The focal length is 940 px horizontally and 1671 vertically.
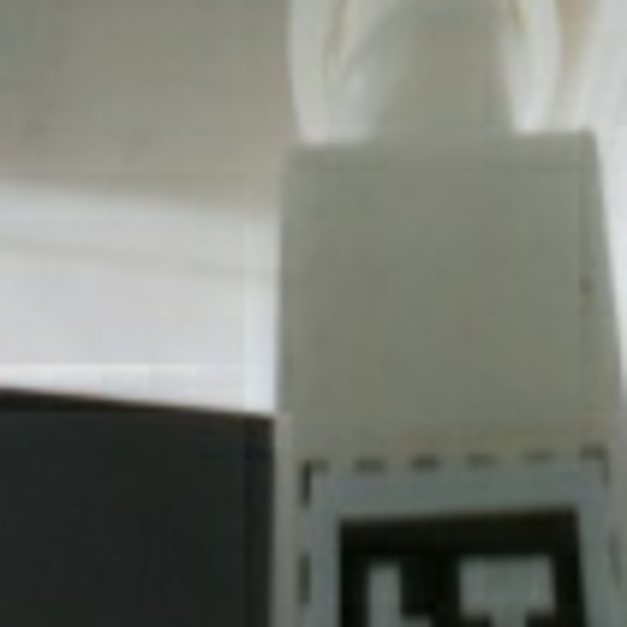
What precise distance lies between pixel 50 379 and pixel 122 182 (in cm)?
2.6

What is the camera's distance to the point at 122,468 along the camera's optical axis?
218 mm

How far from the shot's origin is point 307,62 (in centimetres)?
11.1

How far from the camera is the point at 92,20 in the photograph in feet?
0.439

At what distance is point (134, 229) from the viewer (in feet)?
0.416

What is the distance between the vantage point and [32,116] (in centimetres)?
12.7

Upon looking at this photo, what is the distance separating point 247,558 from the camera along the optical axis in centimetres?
23.8

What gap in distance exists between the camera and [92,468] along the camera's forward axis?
218mm

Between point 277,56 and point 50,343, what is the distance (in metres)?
0.040

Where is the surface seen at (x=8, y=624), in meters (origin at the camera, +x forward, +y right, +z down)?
(0.255, -0.078, 0.045)

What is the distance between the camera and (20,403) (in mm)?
206

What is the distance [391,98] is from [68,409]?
13.5 cm

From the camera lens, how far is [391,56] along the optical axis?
90 millimetres

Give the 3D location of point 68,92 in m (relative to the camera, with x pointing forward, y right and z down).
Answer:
(0.129, -0.033, -0.017)

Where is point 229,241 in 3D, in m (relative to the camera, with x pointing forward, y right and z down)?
(0.127, -0.011, -0.005)
